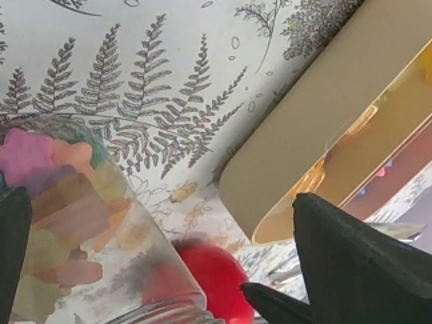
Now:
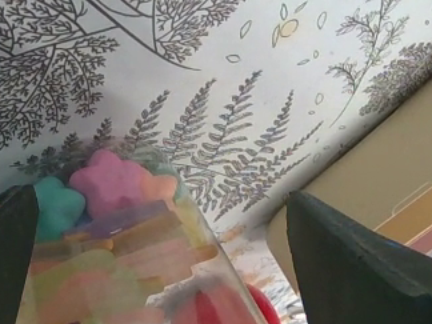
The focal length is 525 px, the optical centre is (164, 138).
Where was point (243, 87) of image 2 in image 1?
[150, 32]
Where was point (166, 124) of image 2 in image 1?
[80, 73]
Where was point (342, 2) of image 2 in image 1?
out of view
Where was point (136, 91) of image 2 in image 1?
[40, 39]
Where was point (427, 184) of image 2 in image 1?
[353, 117]
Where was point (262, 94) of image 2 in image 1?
[172, 39]
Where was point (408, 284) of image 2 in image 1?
on the gripper
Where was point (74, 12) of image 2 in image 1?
out of view
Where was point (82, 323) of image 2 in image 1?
hidden
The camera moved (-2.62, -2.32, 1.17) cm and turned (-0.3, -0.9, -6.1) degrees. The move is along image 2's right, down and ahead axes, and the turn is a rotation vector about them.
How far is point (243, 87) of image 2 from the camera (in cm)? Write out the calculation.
Match in image 1: (150, 32)
Lens distortion: small
With the camera's turn undone = (150, 32) rotated by (0.3, 0.9, 6.1) degrees = (170, 29)
Disparity in x = 170 − 243 = -73 px
Pixels from centre = 170 − 164 = 6 px
Depth = (focal length × move right − pixels from centre × move ahead) ÷ disparity = (525 × (-2.62) − 6 × 1.17) ÷ (-73) = (-1375.5 − 7.02) ÷ (-73) = -1382.52 ÷ (-73) = 18.9 cm
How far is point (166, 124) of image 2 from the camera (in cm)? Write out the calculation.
Match in image 1: (80, 73)
Lens distortion: small
With the camera's turn undone = (80, 73) rotated by (0.3, 0.9, 6.1) degrees = (96, 62)
Disparity in x = 96 − 166 = -70 px
Pixels from centre = 96 − 164 = -68 px
Depth = (focal length × move right − pixels from centre × move ahead) ÷ disparity = (525 × (-2.62) − (-68) × 1.17) ÷ (-70) = (-1375.5 − (-79.56)) ÷ (-70) = -1295.94 ÷ (-70) = 18.5 cm
